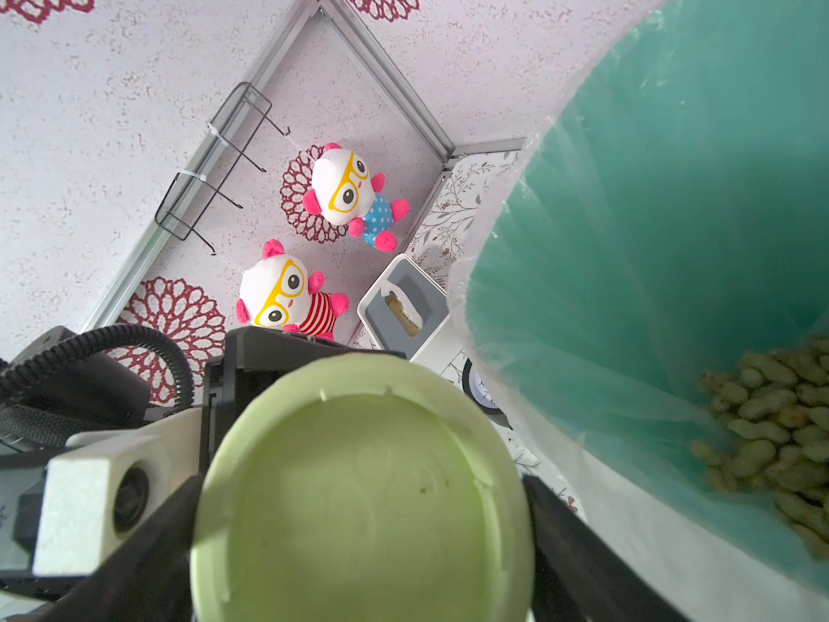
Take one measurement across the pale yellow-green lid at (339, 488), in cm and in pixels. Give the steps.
Physical size ≈ 6.9 cm
Opposite edges: (203, 488), (522, 488)
Size in the image = 522 - 203 = 319 px
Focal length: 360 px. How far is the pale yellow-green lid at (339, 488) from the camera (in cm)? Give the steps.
Depth = focal length × physical size / size in the image = 360 × 6.9 / 319 = 7.8 cm
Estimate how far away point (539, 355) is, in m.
0.169
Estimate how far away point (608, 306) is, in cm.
23.2
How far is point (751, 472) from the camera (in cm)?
23.5
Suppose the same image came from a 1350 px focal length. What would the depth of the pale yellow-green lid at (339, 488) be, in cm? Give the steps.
Depth = focal length × physical size / size in the image = 1350 × 6.9 / 319 = 29.2 cm
